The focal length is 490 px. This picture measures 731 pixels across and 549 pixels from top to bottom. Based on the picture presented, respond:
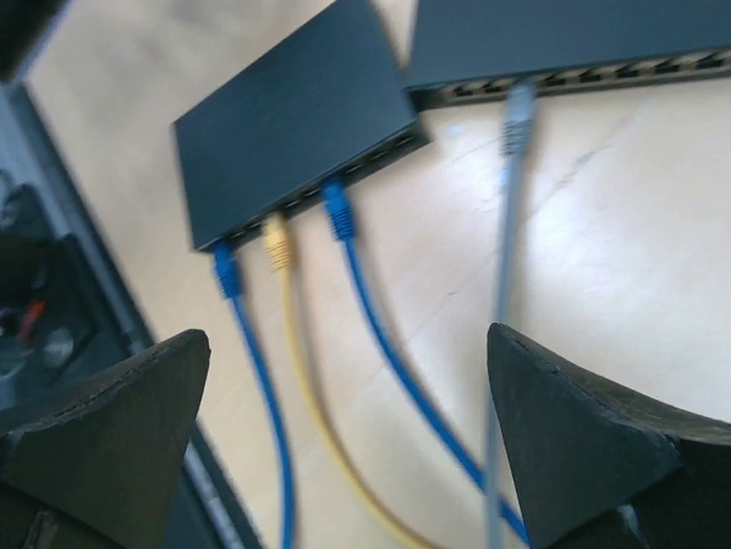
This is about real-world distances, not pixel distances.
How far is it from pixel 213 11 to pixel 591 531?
16.29 inches

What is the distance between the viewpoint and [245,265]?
1.001ft

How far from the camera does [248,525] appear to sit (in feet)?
0.89

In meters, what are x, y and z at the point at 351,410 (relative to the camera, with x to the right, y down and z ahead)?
(-0.007, 0.071, 0.251)

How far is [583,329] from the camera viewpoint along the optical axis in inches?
8.08

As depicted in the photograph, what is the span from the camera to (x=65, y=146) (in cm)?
44.5

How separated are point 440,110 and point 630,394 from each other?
0.20m

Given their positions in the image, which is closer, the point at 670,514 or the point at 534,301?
the point at 670,514

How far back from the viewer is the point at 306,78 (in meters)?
0.28

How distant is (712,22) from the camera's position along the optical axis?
183mm

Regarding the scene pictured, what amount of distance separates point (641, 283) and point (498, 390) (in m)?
0.10

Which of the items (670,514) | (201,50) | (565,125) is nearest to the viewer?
(670,514)

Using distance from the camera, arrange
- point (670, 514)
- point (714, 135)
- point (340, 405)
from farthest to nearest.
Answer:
1. point (340, 405)
2. point (714, 135)
3. point (670, 514)

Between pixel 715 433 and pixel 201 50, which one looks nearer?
pixel 715 433

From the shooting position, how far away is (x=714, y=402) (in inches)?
7.06

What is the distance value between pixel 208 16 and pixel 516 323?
13.10 inches

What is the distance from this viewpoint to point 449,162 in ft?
0.82

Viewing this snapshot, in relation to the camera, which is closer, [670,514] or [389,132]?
[670,514]

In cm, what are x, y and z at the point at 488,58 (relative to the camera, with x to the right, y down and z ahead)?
(5.7, -10.1, 22.5)

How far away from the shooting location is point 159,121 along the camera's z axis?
15.01 inches

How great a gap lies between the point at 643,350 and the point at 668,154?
83mm

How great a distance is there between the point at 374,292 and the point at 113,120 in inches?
12.14

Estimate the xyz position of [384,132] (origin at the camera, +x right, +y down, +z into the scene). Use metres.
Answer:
(0.010, -0.072, 0.244)
